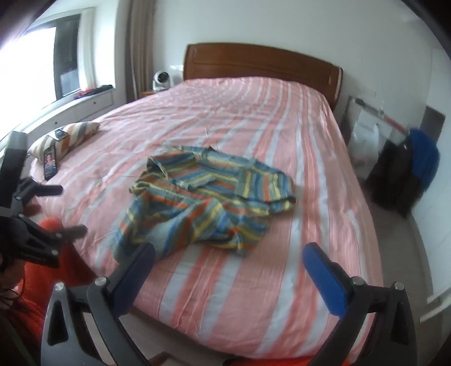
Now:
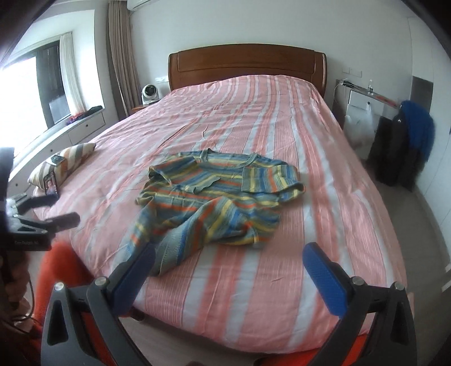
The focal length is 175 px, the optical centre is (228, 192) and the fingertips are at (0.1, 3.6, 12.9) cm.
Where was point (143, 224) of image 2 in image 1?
[134, 214]
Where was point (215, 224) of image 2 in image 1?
[203, 225]
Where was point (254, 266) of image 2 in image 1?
[235, 271]
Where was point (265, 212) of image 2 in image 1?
[255, 220]
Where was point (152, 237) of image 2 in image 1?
[140, 227]
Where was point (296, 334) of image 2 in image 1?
[265, 343]
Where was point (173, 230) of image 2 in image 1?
[162, 224]
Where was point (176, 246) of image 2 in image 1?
[162, 240]
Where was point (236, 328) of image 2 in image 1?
[209, 328]
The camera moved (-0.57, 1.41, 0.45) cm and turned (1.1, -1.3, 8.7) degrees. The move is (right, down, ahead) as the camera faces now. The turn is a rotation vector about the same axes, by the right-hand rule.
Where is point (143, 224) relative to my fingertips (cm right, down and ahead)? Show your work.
In image 1: (134, 214)
Lens distortion: too large to triangulate
Estimated depth ≈ 31.7 cm
Right of the camera ≈ -17.0 cm
Down from the camera ≈ 6.3 cm
From the fingertips = (right, down, depth) - fingertips = (-17.0, 6.3, 31.7) - (0.1, 3.6, 12.9) = (-17.1, 2.7, 18.8) cm
Between the fingers? no
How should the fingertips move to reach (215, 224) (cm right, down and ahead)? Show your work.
In image 1: (203, 225)
Lens distortion: small
Corrected for the turn = (203, 225) rotated by (-1.1, 1.3, -8.7) degrees = (212, 231)
Parallax in y = 231 - 224 = 7 px, too small to triangulate
Estimated depth ≈ 30.2 cm
Right of the camera = (x - centre x) · depth / focal length = (215 - 228) · 30.2 / 175 = -2.2 cm
Down from the camera = (y - centre y) · depth / focal length = (224 - 192) · 30.2 / 175 = 5.5 cm
From the fingertips = (right, down, depth) - fingertips = (-2.2, 5.5, 30.2) - (0.1, 3.6, 12.9) = (-2.3, 1.9, 17.3) cm
Between the fingers? no
